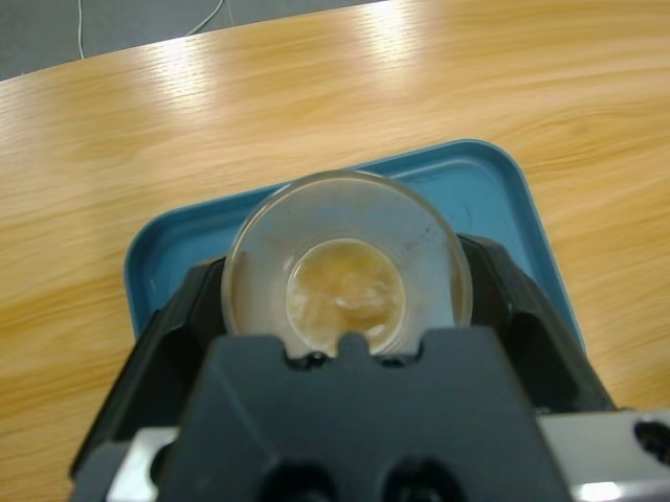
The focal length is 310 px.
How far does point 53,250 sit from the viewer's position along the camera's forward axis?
0.606ft

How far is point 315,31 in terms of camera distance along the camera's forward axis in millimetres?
210

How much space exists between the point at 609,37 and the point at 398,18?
160 mm

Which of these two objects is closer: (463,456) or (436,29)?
(463,456)

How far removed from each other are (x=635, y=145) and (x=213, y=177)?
287 millimetres

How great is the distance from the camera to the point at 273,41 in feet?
0.68

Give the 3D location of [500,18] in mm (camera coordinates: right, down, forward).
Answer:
(113, -181, 218)

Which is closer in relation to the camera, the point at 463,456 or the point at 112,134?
the point at 463,456

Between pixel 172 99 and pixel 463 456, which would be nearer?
pixel 463 456

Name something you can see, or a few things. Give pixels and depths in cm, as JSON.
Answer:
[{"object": "blue tray", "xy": [503, 200], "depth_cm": 19.8}]

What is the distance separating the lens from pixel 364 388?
0.163 feet

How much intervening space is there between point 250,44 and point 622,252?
0.28m

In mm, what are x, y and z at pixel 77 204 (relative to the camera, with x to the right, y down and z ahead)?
(-162, -41, 189)

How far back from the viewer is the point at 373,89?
20.7 cm

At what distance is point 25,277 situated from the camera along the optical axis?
182mm

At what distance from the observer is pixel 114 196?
191mm

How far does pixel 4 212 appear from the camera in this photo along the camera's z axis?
0.611 ft

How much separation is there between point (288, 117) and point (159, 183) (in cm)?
9.1
